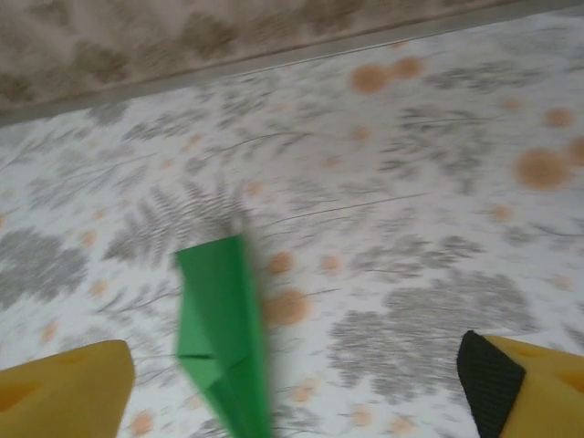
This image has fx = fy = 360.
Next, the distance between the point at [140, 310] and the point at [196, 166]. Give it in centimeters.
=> Approx. 15.4 centimeters
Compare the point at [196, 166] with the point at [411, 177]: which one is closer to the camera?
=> The point at [411, 177]
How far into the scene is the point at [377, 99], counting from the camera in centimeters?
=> Approx. 35.8 centimeters
